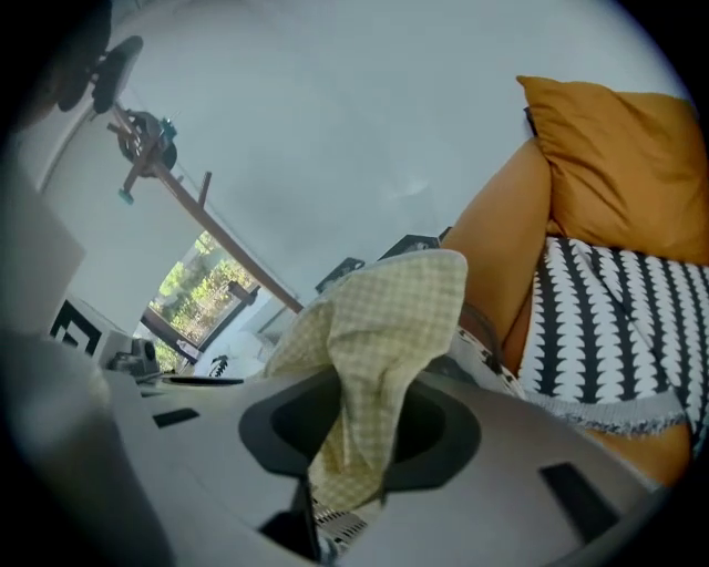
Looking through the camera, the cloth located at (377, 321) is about 9.9 cm away.
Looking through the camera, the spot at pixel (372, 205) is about 97.0 cm away.
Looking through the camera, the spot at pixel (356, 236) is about 99.2 cm away.
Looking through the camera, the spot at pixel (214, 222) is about 32.7 cm away.
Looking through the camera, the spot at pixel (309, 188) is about 79.1 cm away.
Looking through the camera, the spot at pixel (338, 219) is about 91.2 cm away.
